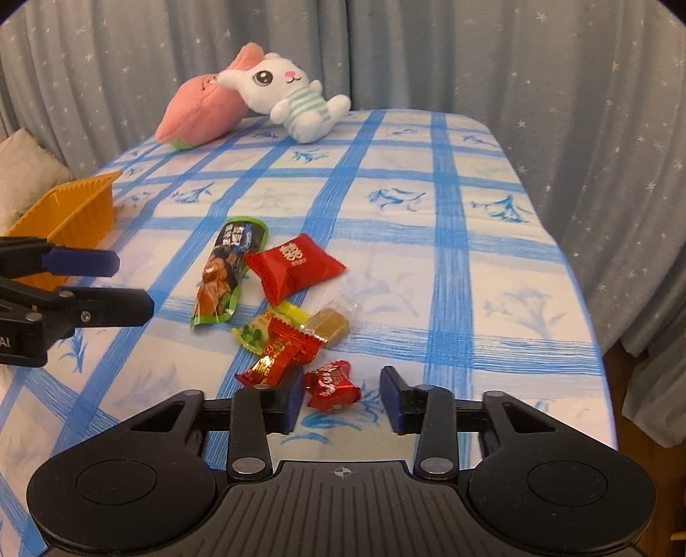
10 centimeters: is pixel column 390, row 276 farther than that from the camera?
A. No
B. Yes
B. Yes
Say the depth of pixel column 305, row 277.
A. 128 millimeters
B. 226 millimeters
B. 226 millimeters
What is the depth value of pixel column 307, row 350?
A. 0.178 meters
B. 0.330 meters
A. 0.178 meters
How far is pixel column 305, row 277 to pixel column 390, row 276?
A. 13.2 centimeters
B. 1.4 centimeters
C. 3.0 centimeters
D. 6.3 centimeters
D. 6.3 centimeters
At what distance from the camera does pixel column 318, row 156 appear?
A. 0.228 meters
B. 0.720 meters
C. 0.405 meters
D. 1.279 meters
C. 0.405 meters
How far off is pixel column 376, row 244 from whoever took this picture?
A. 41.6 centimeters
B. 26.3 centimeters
B. 26.3 centimeters
